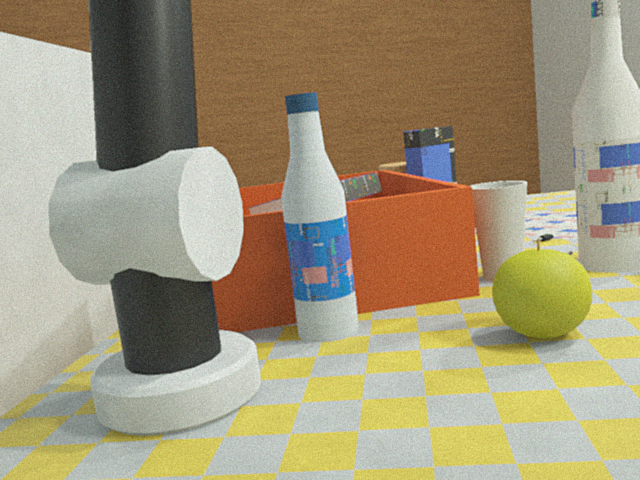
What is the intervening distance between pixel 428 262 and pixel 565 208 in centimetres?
61.7

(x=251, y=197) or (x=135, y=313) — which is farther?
(x=251, y=197)

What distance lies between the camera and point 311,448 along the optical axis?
0.38 meters

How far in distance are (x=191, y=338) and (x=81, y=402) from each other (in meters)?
0.13

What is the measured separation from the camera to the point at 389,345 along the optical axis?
539 mm

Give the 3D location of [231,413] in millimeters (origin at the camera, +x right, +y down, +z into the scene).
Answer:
(-65, 127, 441)

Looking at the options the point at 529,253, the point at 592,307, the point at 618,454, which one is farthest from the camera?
the point at 592,307

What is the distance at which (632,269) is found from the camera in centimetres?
67.9

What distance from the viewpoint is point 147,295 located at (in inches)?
16.81

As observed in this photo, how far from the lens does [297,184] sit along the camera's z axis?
0.55 metres

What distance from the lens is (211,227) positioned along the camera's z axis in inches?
17.04

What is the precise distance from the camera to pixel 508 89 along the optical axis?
12.980 feet

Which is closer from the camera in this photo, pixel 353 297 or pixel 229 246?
pixel 229 246

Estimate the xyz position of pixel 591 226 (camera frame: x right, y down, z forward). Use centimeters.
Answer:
(31.2, -1.6, 68.9)

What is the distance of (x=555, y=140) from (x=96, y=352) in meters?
3.89

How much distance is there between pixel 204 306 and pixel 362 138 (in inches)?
125.17

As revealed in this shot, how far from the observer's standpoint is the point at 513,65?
12.965 ft
